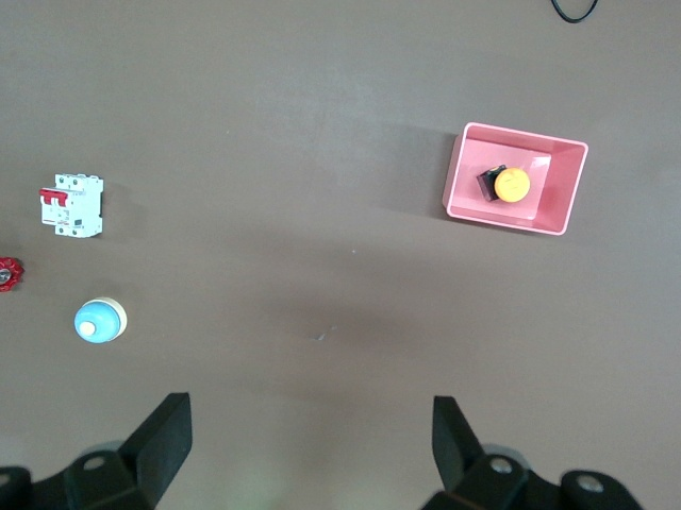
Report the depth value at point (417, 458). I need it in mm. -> 628 mm
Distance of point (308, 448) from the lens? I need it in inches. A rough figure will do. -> 25 in
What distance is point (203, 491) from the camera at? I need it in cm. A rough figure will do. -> 65 cm
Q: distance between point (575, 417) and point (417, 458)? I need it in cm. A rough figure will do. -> 24 cm
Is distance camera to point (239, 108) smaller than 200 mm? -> nope
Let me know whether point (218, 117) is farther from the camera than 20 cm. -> yep
